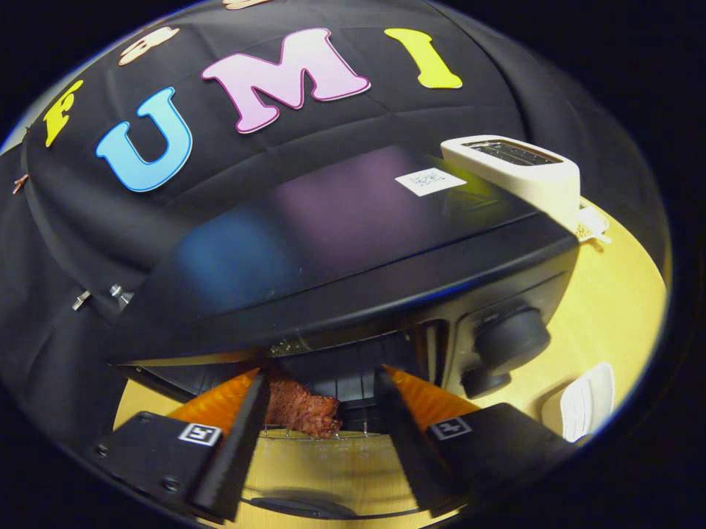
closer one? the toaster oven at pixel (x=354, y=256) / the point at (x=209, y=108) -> The toaster oven at pixel (x=354, y=256).
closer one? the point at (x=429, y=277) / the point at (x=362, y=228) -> The point at (x=429, y=277).
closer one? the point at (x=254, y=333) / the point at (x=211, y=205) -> The point at (x=254, y=333).
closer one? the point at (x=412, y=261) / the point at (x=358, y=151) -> The point at (x=412, y=261).
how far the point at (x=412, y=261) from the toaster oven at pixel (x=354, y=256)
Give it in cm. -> 2.4 centimetres.
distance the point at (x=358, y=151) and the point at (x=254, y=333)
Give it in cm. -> 57.4 centimetres.
